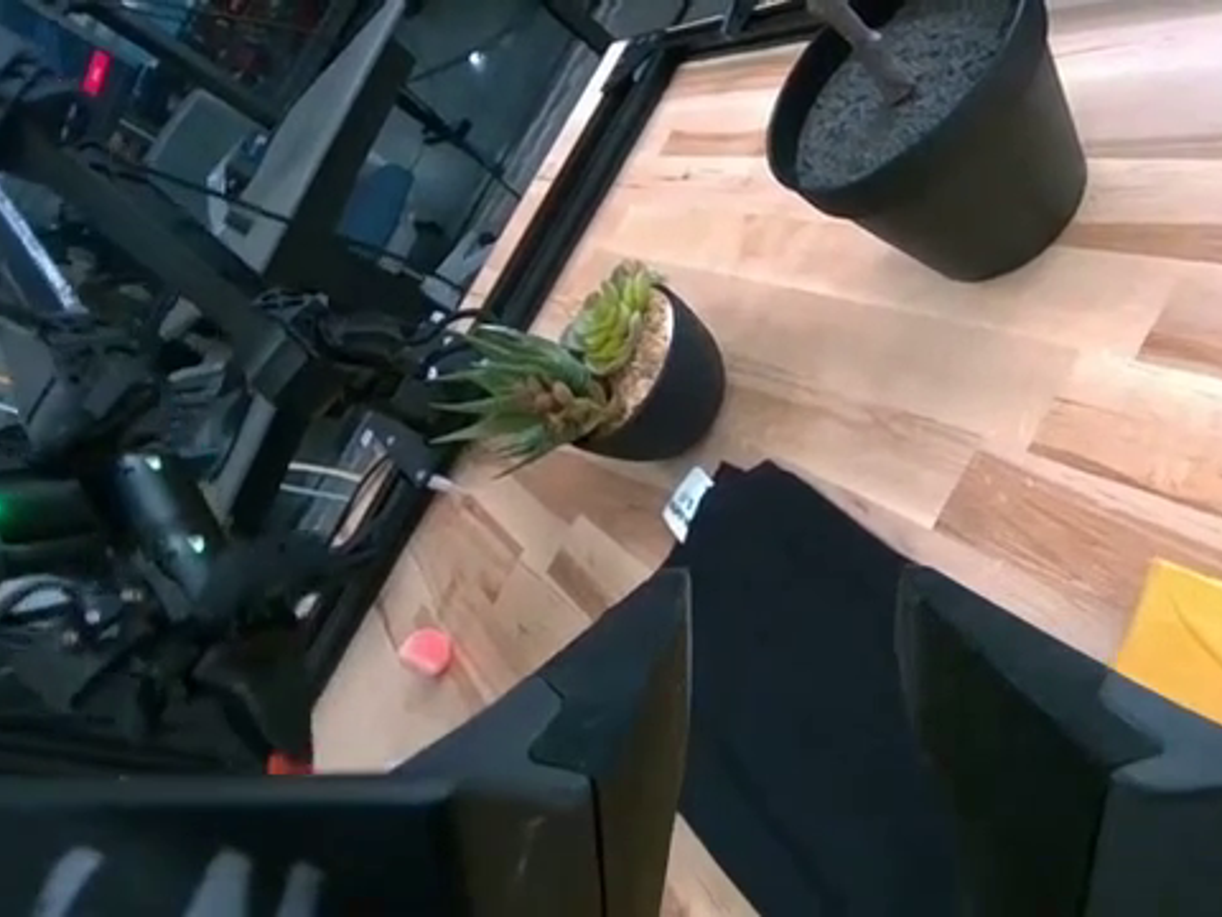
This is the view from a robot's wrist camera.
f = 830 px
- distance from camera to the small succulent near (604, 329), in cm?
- 44.9 cm
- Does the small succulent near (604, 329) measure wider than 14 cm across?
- No
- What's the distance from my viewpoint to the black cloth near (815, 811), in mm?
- 310 mm
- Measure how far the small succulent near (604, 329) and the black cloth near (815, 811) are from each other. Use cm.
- 26.5 cm
